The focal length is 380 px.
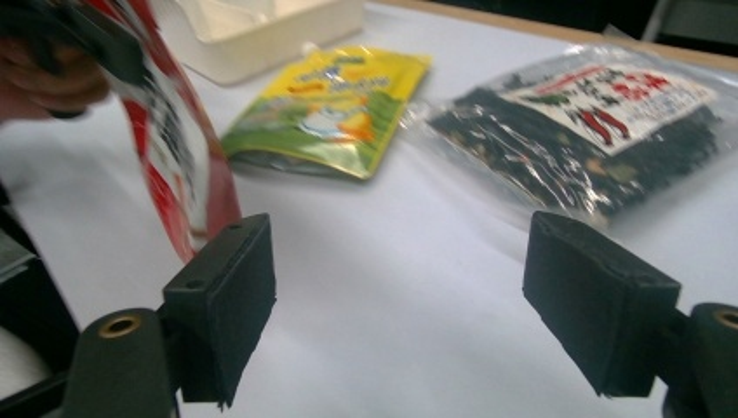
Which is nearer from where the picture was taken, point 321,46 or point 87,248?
point 87,248

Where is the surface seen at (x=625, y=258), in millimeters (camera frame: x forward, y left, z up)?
(73, -50, -10)

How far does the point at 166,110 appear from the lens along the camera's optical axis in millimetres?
169

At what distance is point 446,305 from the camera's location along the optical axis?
20.1 cm

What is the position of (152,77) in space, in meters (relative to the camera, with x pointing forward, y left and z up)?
(0.166, 0.095, 0.058)

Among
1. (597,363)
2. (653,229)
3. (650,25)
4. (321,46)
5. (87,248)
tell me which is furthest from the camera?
(650,25)

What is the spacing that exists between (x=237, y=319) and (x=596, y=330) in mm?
70

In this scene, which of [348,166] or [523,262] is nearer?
[523,262]

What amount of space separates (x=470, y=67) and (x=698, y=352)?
0.381 meters

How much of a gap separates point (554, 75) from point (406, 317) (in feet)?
0.828

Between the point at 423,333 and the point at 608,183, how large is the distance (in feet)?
0.458

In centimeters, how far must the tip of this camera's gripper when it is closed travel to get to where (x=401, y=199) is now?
14.9

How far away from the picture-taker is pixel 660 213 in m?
0.234

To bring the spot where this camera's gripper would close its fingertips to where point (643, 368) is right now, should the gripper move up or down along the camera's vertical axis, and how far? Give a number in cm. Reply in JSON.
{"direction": "down", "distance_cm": 2.3}

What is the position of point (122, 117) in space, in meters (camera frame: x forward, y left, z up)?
(0.374, 0.245, 0.091)

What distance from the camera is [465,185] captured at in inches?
10.45

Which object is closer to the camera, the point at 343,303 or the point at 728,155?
the point at 343,303

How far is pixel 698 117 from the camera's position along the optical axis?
25.9 cm

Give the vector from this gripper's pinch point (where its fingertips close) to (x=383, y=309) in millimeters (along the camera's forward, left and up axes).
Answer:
(90, 1, -47)

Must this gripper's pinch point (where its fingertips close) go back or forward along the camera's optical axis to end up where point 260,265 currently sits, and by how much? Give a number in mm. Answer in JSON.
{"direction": "back", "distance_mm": 24}

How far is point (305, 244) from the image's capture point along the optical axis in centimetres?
23.8

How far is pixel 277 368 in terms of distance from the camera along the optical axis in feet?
0.603

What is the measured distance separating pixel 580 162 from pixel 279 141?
0.204 metres

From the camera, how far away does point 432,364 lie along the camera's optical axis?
0.179 m

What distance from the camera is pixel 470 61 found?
1.321ft

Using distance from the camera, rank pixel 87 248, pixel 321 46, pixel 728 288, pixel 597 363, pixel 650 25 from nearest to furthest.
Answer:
pixel 597 363 → pixel 728 288 → pixel 87 248 → pixel 321 46 → pixel 650 25

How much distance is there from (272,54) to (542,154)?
306 mm
